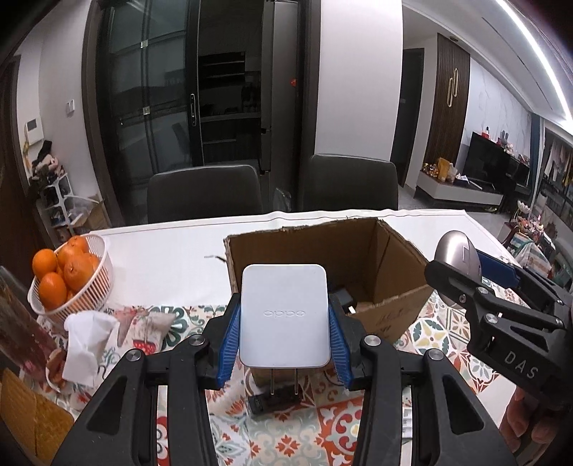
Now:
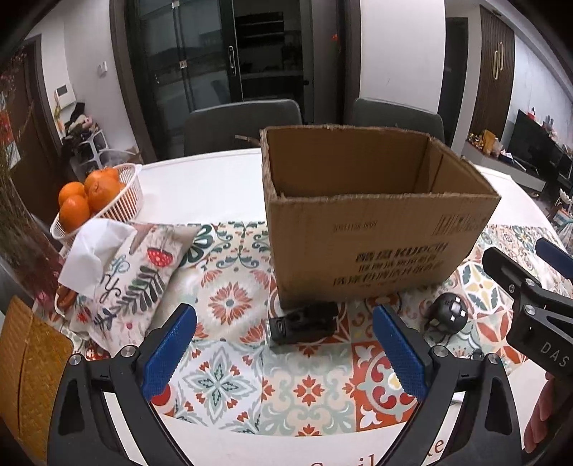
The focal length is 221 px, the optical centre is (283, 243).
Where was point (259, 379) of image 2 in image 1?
[247, 441]
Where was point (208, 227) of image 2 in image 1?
[181, 310]
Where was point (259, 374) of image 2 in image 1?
[246, 437]
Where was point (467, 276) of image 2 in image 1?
[417, 333]
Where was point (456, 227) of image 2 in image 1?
[398, 318]
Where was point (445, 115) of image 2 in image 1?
[400, 147]
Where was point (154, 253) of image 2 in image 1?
[139, 344]
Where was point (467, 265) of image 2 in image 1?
[418, 323]
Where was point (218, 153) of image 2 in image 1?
[181, 222]
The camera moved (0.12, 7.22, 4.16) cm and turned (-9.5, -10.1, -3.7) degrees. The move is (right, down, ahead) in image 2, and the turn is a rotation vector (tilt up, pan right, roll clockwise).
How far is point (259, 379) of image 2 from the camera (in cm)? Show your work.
Same point in image 1: (247, 441)
Lens distortion: too large to triangulate
Depth ≈ 18.7 cm
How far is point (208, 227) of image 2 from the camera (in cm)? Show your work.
Same point in image 1: (181, 310)
Lens distortion: too large to triangulate
Depth ≈ 33.9 cm
